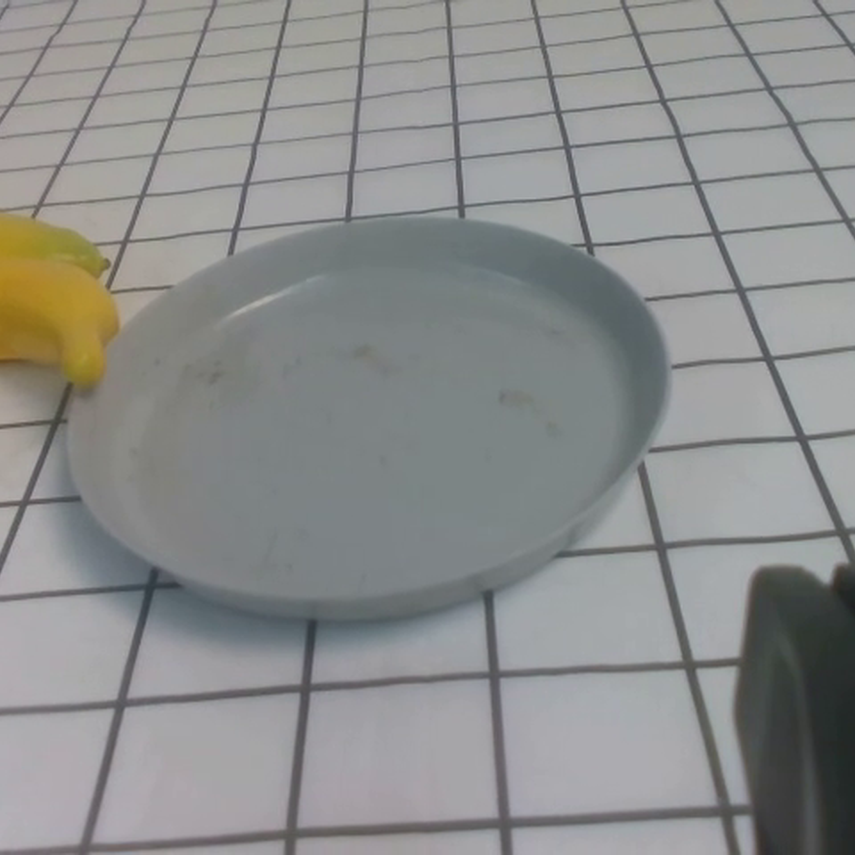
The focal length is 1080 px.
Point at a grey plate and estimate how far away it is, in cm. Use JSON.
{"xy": [369, 410], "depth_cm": 36.0}
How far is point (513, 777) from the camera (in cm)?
25.5
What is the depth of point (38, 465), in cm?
36.4
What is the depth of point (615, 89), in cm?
52.6
